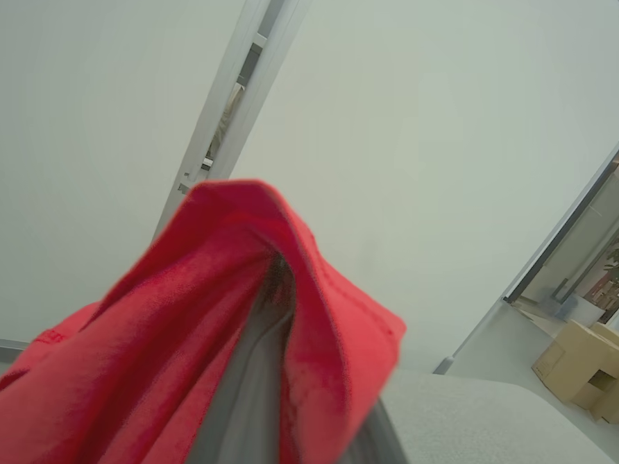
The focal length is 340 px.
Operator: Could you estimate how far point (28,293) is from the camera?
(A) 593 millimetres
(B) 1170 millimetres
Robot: A
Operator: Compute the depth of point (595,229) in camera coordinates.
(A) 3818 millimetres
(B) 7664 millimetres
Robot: A
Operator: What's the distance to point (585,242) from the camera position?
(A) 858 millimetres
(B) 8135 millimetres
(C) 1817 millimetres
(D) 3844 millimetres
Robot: D
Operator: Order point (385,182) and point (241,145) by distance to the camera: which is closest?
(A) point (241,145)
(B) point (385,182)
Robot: A
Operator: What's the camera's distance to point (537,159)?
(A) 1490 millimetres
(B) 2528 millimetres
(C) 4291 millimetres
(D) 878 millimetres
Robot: D
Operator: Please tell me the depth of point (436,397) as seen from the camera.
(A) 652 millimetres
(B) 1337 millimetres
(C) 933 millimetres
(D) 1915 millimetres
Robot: A
